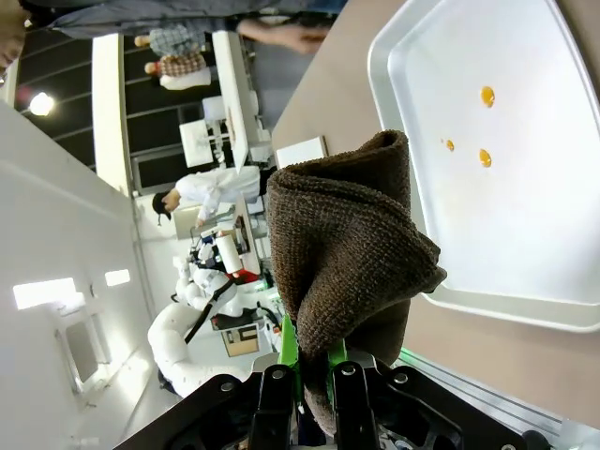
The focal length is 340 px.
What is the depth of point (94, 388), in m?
2.434
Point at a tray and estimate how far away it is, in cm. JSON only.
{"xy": [513, 224], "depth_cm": 29.1}
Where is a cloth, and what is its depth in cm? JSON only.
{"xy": [352, 260], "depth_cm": 11.7}
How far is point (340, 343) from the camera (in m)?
0.122
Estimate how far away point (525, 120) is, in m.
0.246
